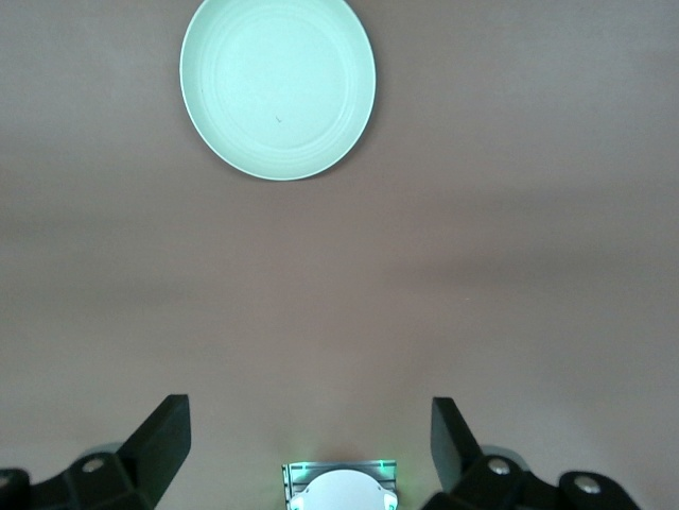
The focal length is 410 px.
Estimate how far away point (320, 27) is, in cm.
47.5
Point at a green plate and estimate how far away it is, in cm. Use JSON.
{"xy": [278, 86], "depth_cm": 49.7}
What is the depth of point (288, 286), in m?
0.588
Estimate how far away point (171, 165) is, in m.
0.529
